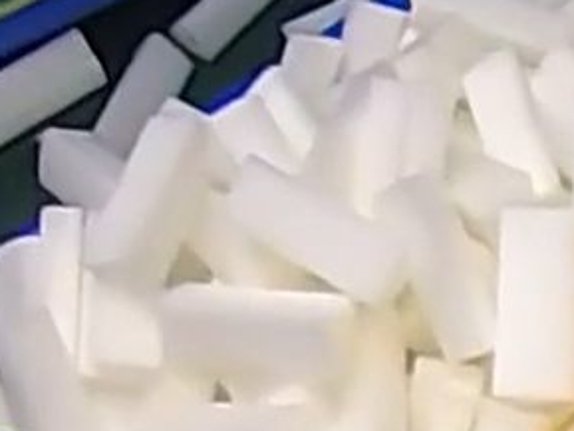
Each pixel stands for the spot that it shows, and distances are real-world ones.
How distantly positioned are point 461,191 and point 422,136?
0.073 ft

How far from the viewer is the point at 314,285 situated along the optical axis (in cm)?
35.7

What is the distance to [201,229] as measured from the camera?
387mm

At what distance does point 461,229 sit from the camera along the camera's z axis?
1.221ft

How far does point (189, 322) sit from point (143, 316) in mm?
12

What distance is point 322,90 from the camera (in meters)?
0.409

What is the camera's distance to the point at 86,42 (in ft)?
1.586

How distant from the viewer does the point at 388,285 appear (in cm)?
35.6

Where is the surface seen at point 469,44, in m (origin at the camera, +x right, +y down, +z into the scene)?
(0.049, -0.046, 0.400)

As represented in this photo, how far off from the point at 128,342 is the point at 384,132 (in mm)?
80

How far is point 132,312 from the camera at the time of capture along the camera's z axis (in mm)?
361

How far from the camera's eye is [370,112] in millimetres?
369

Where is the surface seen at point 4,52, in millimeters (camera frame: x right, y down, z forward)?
(-87, -50, 465)

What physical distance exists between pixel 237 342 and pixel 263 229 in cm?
2.8

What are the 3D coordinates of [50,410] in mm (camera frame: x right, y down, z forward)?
(-57, 47, 363)

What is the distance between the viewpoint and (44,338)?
0.361 m
